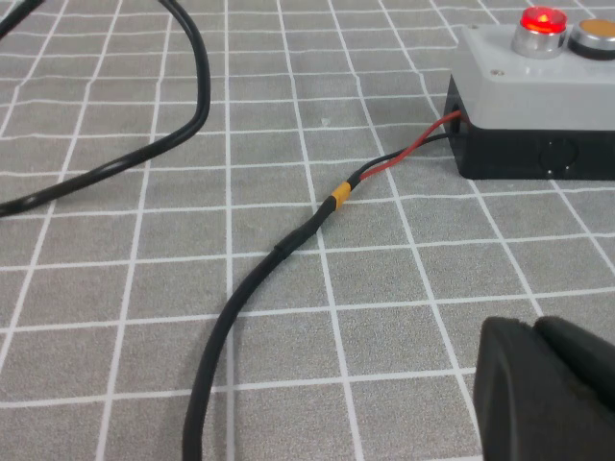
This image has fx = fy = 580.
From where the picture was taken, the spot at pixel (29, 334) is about 265 mm away.
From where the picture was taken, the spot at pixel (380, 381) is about 247 mm away.
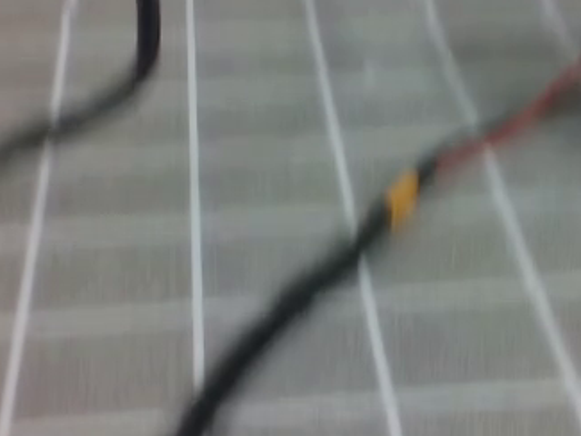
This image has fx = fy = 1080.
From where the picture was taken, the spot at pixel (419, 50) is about 415 mm away.
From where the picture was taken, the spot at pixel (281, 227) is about 335 mm away.
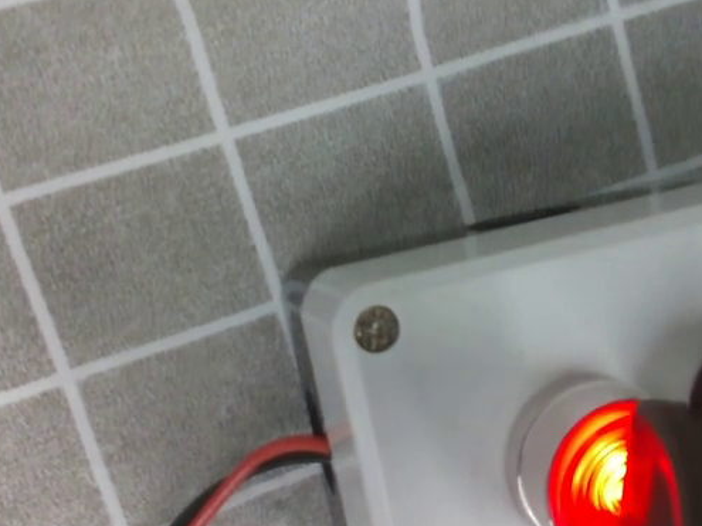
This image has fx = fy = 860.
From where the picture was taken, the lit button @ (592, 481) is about 118 mm away.
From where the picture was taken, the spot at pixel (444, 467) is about 125 mm away.
